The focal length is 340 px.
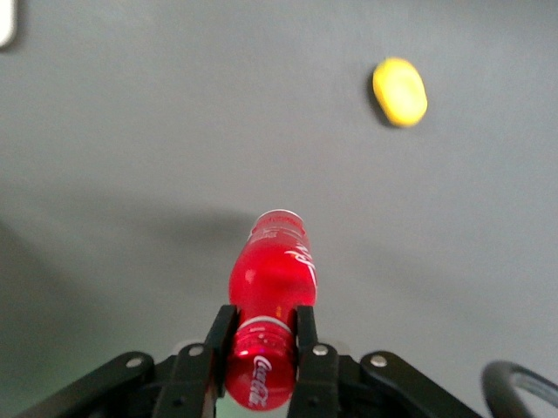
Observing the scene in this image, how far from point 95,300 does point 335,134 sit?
429 millimetres

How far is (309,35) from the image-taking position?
0.421 m

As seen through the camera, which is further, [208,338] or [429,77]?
[429,77]

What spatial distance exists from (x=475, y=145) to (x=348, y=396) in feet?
1.483

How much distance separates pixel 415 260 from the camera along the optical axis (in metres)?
0.490

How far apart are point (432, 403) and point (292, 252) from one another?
9.6 cm

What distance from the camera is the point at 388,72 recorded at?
15.63 inches

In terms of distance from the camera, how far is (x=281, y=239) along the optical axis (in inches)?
7.10

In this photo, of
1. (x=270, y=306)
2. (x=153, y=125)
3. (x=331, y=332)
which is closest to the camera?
(x=270, y=306)

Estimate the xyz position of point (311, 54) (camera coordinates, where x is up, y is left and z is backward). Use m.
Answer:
(0.198, -0.037, -0.426)

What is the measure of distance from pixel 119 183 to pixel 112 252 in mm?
104

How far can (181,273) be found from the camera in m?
0.493

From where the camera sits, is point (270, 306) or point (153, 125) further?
point (153, 125)

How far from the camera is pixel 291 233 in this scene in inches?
7.67

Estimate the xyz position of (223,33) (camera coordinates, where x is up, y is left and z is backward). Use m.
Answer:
(0.222, 0.075, -0.420)

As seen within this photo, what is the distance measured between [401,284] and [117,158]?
0.443 m

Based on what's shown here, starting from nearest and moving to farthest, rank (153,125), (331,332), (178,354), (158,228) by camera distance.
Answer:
1. (178,354)
2. (153,125)
3. (158,228)
4. (331,332)

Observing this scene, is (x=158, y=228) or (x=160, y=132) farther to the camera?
(x=158, y=228)

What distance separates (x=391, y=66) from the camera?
0.398 m

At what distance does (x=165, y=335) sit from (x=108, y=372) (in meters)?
0.462

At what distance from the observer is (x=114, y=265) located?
49.0 cm

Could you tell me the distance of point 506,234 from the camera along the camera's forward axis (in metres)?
0.481

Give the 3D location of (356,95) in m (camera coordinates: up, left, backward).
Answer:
(0.149, -0.096, -0.437)
